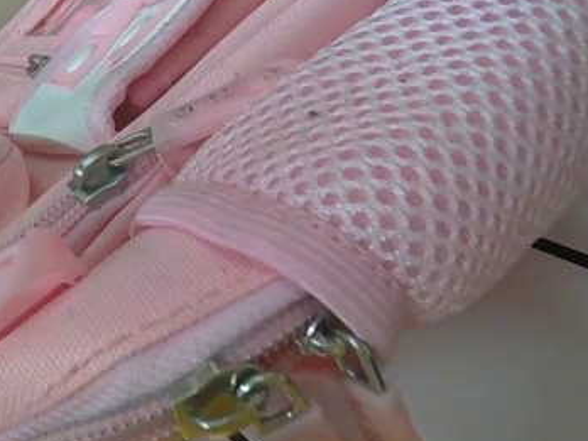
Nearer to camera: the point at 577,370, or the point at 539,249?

the point at 577,370

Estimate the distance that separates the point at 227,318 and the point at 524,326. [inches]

4.8 in

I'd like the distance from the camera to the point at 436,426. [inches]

7.0 in

